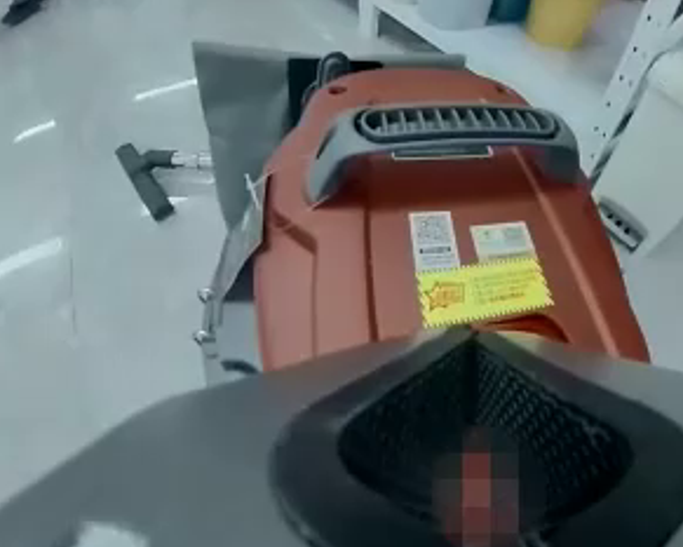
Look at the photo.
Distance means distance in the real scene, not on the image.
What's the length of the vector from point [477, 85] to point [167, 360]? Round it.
A string stretched from point [477, 85] to point [167, 360] would measure 60 centimetres.
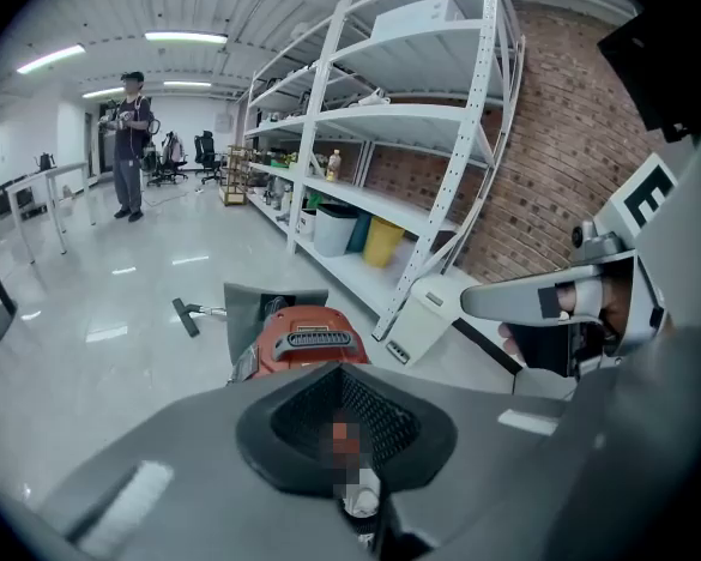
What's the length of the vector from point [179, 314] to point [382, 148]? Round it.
A string stretched from point [179, 314] to point [382, 148] would measure 176 centimetres.
